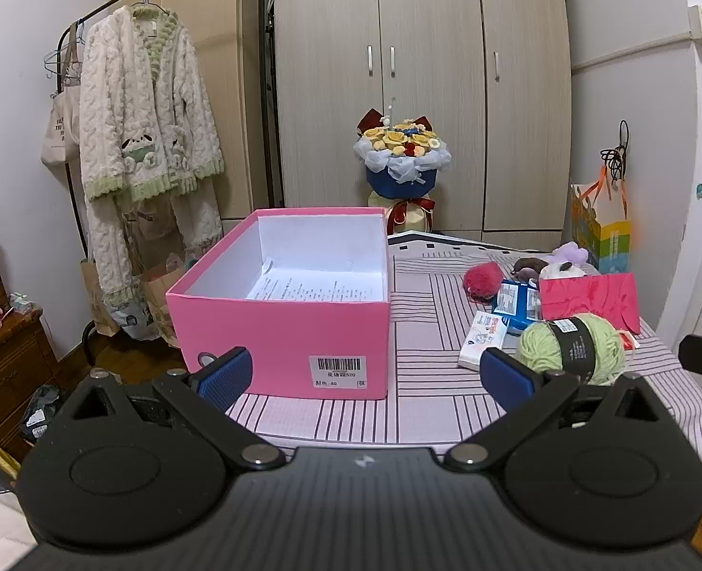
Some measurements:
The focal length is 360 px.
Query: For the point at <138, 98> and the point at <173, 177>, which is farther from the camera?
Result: The point at <173, 177>.
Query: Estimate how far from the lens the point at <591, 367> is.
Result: 10.9 inches.
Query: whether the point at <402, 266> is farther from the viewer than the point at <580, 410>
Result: Yes.
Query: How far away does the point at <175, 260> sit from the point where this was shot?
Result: 47.9 inches.
